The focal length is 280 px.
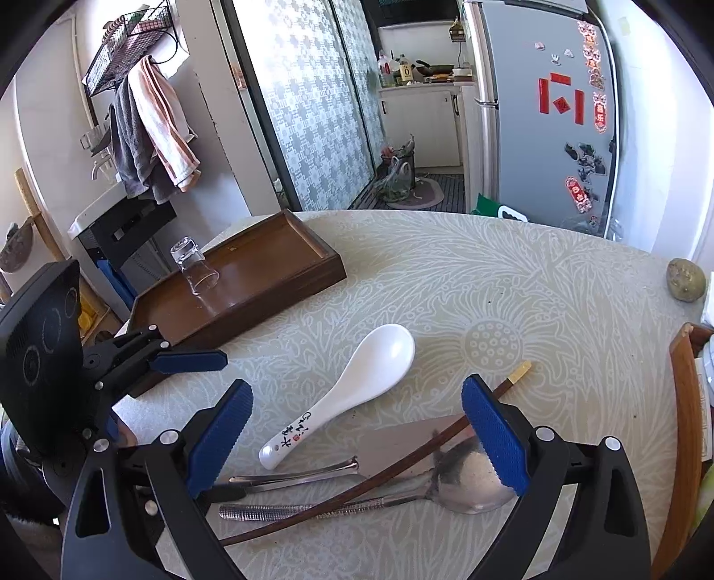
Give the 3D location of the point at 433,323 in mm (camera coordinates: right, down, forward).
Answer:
(61, 18, 210)

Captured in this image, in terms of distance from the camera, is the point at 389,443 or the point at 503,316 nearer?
the point at 389,443

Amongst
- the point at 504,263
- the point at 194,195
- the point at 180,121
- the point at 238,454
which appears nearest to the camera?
the point at 238,454

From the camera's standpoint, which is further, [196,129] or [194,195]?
[194,195]

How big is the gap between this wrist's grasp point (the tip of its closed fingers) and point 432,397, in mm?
66

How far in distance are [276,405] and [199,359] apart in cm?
6.5

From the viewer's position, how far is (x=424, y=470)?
13.0 cm

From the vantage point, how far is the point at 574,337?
16.2cm

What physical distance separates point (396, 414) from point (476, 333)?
3.37 inches

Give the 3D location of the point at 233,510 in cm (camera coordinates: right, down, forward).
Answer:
(-8.2, 13.9, 12.8)

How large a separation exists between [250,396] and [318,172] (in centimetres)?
117.3

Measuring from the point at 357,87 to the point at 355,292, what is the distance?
1.710 meters

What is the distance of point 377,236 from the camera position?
32.1 centimetres

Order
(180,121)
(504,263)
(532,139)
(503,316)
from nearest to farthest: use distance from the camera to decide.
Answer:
(503,316) < (504,263) < (180,121) < (532,139)

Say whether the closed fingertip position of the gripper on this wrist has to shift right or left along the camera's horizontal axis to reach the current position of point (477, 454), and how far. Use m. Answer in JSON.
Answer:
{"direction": "right", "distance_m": 0.069}

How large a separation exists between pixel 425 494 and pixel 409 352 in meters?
0.089

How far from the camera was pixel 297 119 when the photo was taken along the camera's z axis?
90.3cm

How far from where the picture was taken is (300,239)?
33.5cm

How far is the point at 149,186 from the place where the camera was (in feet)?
1.844

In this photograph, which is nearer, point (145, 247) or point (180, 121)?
point (180, 121)

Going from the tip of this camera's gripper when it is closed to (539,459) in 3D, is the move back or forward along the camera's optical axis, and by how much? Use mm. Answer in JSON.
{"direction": "back", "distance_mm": 74}

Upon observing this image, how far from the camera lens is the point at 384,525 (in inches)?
4.45

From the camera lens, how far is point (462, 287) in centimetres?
23.1

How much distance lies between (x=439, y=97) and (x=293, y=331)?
6.521ft

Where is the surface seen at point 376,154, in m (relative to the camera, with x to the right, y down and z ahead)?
(0.140, -1.022, 1.717)

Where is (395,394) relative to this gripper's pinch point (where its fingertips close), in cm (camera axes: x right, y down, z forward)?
(2.5, 2.6, 4.5)

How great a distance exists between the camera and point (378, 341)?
0.615 ft
